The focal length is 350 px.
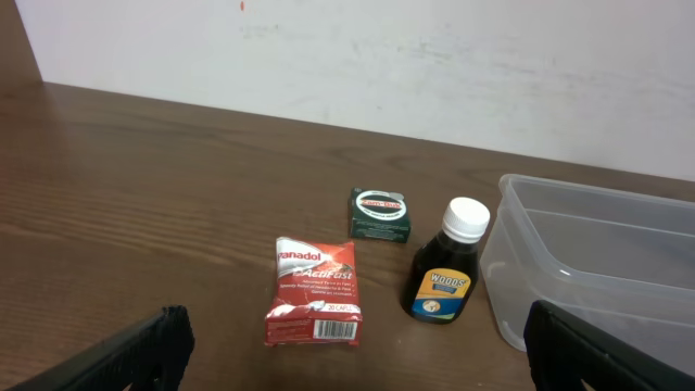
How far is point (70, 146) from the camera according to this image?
45.3 centimetres

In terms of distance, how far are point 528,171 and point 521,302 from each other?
34.6 centimetres

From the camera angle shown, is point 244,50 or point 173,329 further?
point 244,50

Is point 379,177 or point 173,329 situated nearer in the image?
point 173,329

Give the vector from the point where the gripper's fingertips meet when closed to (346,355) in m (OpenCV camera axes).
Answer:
(-0.002, 0.086, 0.168)

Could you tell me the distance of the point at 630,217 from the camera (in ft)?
1.115

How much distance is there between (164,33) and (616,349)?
25.67 inches

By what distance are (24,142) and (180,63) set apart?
0.239 metres

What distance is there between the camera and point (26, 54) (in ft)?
1.891

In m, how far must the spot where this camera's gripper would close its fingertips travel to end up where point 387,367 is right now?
0.191

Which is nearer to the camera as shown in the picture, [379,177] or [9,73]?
[379,177]

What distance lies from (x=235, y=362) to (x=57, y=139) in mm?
421

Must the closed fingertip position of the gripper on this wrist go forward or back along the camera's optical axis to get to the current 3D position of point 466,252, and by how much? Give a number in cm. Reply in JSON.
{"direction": "forward", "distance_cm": 15.6}

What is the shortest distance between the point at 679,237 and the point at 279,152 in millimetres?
472

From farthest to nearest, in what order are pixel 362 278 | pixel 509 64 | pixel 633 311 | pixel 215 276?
pixel 509 64, pixel 362 278, pixel 215 276, pixel 633 311

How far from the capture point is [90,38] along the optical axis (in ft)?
1.832

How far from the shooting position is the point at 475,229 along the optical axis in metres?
0.240

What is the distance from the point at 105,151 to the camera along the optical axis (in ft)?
1.482

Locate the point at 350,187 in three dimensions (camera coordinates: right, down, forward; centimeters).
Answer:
(-0.1, -1.1, 45.7)

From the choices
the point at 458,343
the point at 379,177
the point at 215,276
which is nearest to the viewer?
the point at 458,343

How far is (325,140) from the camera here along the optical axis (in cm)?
56.2

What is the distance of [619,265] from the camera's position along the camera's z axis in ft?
1.223

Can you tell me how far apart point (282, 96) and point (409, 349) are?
0.453 metres

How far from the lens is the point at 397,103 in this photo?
0.580m

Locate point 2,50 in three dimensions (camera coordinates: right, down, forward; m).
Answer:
(-0.540, -0.226, 0.544)

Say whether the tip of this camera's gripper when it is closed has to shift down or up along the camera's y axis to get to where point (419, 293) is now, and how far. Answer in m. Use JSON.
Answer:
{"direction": "down", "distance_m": 0.044}

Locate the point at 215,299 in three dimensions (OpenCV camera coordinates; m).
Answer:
(-0.111, 0.085, 0.288)
